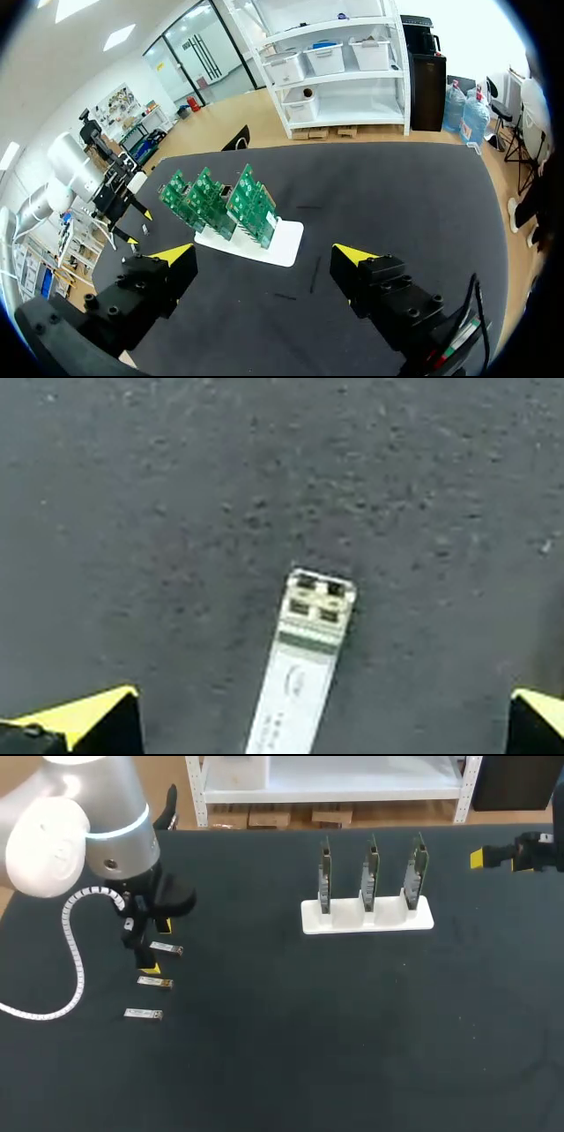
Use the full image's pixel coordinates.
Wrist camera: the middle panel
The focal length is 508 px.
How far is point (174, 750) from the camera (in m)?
0.109
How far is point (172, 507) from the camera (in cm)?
11.2
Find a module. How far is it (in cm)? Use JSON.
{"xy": [293, 726], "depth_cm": 10.2}
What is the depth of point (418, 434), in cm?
11.2
